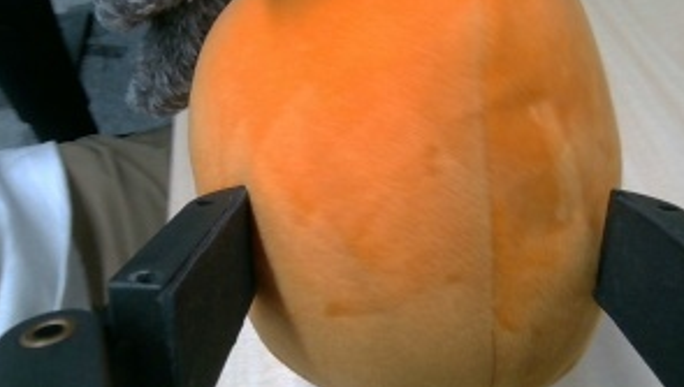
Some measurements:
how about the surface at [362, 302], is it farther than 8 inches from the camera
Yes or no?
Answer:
no
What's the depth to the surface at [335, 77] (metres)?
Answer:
Roughly 0.08 metres.
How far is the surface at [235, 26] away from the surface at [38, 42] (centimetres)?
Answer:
Straight line: 40 centimetres.
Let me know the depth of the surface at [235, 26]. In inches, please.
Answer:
Around 4 inches.
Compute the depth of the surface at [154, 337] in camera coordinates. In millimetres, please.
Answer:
67 millimetres from the camera.
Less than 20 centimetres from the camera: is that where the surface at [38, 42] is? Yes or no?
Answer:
no
